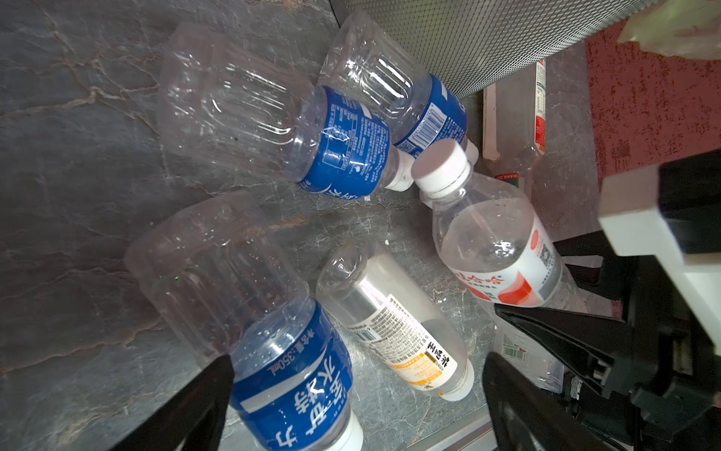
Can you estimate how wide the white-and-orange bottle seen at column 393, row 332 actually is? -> 5.5cm
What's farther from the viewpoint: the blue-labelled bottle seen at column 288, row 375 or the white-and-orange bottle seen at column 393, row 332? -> the white-and-orange bottle
